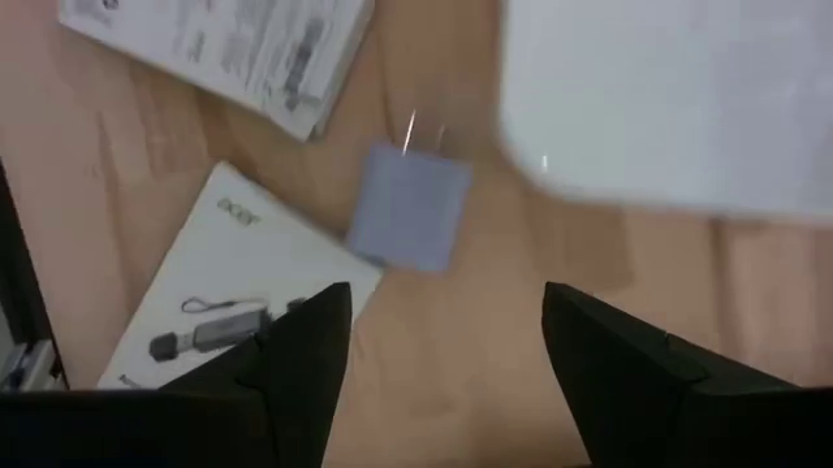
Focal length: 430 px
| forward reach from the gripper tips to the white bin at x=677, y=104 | 0.090 metres. |
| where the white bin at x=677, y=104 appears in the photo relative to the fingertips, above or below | Above. |
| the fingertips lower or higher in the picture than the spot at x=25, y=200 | Lower. |
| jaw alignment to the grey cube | Left 0.013 metres, then up 0.002 metres. |
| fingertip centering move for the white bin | Right 0.100 metres, then up 0.045 metres. |
